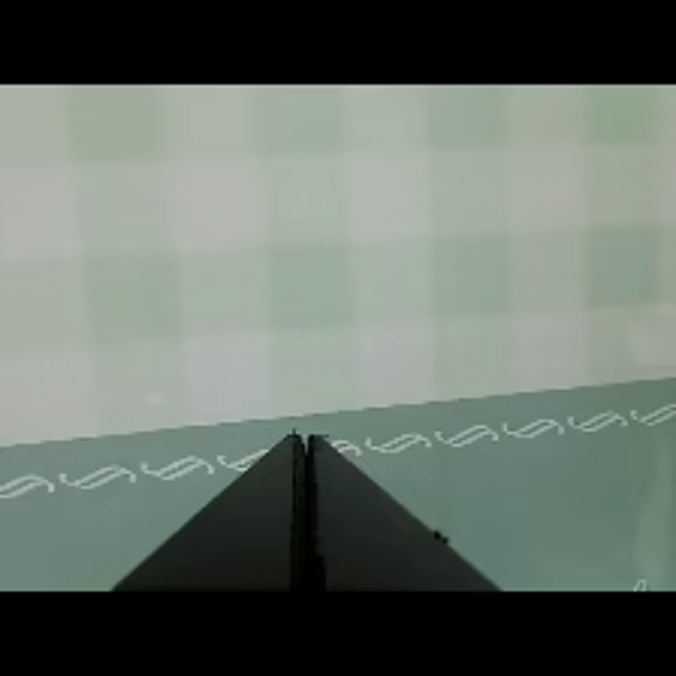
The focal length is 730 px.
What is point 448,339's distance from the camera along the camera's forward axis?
33.8 cm

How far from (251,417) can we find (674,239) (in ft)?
0.727

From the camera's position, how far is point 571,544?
365 millimetres

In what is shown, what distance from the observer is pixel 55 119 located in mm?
293

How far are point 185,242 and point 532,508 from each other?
21.0 centimetres

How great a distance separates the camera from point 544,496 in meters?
0.358

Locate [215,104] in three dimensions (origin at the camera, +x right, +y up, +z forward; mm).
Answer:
(-42, 103, 305)

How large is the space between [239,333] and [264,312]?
0.046 ft

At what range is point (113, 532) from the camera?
0.320 metres

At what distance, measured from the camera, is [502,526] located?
1.168ft

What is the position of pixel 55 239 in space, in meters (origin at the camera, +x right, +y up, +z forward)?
(-0.106, 0.045, 0.297)

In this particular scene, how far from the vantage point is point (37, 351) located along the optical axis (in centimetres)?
30.2

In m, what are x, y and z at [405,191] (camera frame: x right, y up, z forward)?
(0.041, 0.071, 0.325)

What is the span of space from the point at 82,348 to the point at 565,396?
0.743 feet

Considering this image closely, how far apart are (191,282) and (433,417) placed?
128 mm

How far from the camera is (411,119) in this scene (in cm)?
32.2

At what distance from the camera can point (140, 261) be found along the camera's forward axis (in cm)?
30.7

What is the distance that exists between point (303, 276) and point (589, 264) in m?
0.139
